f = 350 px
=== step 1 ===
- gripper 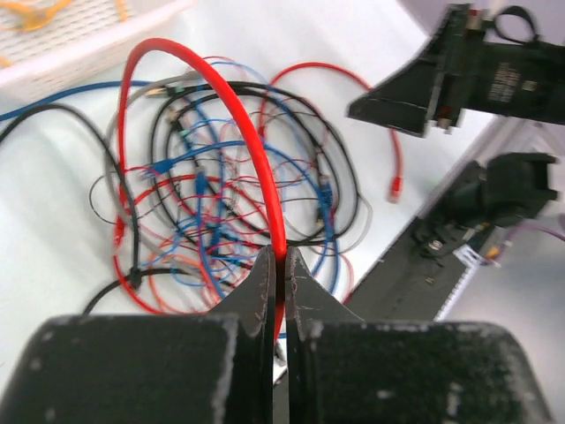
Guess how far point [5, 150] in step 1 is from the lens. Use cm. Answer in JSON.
{"value_cm": 36.6}
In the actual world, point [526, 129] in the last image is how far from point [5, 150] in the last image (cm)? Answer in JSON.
{"value_cm": 81.8}
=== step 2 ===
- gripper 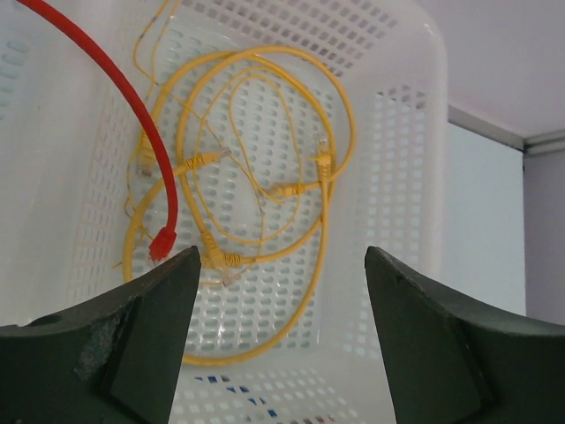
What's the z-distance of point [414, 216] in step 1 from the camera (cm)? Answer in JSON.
{"value_cm": 52.3}
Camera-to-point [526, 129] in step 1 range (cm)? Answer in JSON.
{"value_cm": 65.4}
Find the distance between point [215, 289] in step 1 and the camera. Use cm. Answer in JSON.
{"value_cm": 38.6}
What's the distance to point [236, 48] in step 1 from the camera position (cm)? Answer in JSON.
{"value_cm": 49.0}
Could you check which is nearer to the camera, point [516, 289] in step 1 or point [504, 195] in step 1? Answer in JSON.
{"value": "point [504, 195] in step 1"}
